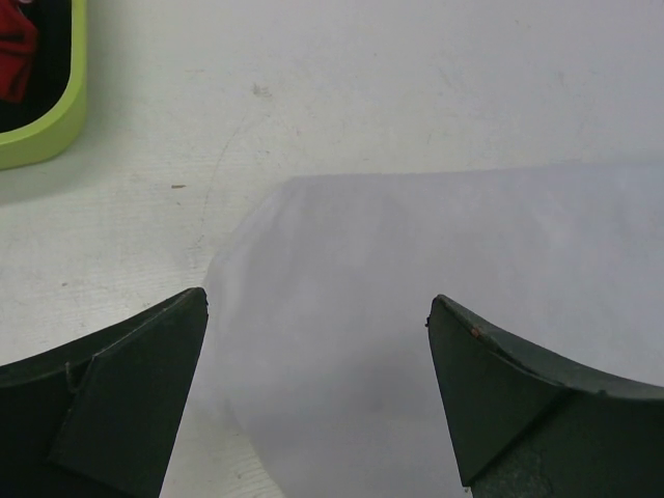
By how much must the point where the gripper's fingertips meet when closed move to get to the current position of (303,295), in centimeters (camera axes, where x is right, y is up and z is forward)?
(-1.9, -2.1, 22.4)

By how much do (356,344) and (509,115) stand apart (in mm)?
327

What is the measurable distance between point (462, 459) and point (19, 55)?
15.51 inches

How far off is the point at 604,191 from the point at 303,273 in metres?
0.38

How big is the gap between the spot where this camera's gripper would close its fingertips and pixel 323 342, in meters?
0.23

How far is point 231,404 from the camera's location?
0.34 m

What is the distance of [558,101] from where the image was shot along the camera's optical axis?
1.646 feet

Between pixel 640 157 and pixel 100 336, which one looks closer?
pixel 100 336

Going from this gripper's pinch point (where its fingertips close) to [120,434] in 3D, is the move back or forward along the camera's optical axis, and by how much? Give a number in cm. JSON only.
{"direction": "back", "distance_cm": 5.9}

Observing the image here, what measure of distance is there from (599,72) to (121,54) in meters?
0.57

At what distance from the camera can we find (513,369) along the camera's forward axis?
0.08 meters

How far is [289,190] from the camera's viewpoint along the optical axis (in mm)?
394

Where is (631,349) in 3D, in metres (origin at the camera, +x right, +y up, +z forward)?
(0.332, -0.105, 0.444)

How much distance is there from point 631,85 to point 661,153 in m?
0.10

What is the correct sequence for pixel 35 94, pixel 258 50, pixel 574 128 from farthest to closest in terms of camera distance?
1. pixel 574 128
2. pixel 258 50
3. pixel 35 94

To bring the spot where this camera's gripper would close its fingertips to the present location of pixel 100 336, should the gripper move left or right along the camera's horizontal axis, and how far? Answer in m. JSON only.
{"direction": "left", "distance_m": 0.050}

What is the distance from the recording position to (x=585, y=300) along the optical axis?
44.4cm

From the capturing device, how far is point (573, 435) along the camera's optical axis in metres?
0.06

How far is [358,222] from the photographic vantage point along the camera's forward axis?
15.83 inches

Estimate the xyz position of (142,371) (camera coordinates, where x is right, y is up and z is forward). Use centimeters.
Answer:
(-4.6, -2.9, 10.1)

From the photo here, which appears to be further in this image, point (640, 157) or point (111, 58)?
point (640, 157)

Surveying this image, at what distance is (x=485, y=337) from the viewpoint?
9.9 centimetres

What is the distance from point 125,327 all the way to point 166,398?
0.085 feet

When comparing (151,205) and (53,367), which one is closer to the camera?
(53,367)

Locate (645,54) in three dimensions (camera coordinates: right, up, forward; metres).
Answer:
(0.438, 0.276, 0.560)

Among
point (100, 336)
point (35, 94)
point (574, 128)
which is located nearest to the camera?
point (100, 336)

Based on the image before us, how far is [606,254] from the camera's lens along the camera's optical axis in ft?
1.52
